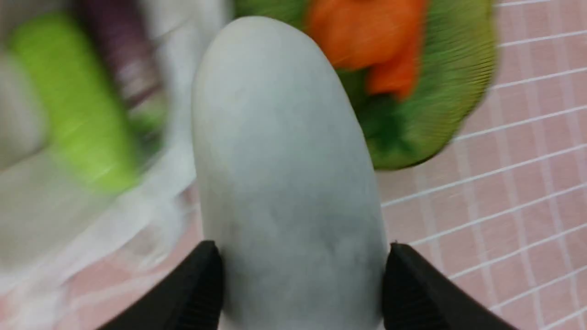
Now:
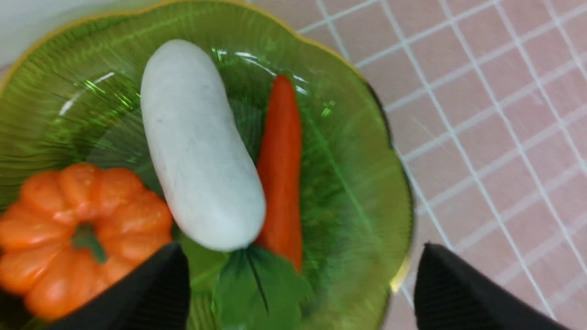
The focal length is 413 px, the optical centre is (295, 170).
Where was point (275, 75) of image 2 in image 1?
out of view
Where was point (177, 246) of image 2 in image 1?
on the gripper
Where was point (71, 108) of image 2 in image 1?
out of view
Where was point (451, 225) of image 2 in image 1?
[502, 125]
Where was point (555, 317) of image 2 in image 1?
[557, 223]
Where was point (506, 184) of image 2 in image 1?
[549, 112]
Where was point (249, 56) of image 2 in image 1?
out of view
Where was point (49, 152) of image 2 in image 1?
out of view
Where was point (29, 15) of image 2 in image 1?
out of view
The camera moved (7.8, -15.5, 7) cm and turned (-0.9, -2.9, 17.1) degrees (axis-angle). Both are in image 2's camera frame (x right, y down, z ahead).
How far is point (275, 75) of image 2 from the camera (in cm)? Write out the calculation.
In image 1: out of view, so can't triangulate
Depth ≈ 30.1 cm
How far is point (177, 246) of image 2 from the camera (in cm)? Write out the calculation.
In image 1: it moves with the camera, so can't triangulate
Depth ≈ 11.1 cm
